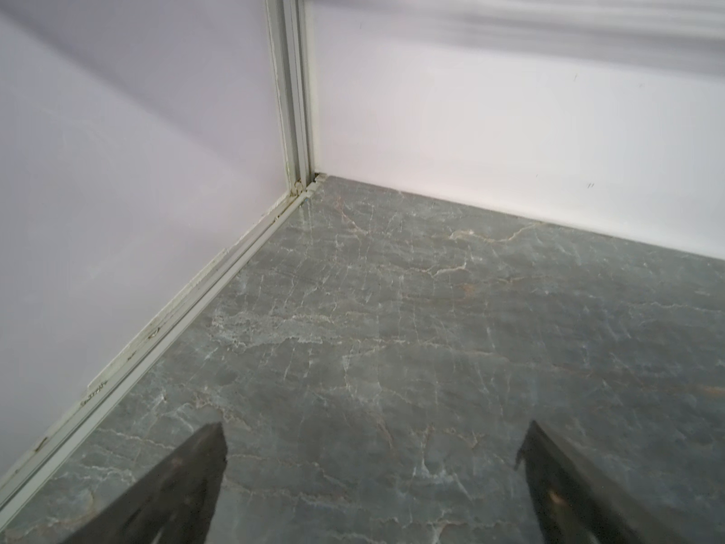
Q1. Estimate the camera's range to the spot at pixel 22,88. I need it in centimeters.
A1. approx. 18.8 centimeters

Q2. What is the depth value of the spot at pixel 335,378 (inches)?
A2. approx. 9.1 inches

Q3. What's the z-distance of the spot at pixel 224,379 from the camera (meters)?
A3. approx. 0.227 meters

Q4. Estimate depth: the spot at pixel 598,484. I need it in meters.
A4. approx. 0.068 meters

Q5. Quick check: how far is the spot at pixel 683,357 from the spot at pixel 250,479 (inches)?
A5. approx. 13.6 inches

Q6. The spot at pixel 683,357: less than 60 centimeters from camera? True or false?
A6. true

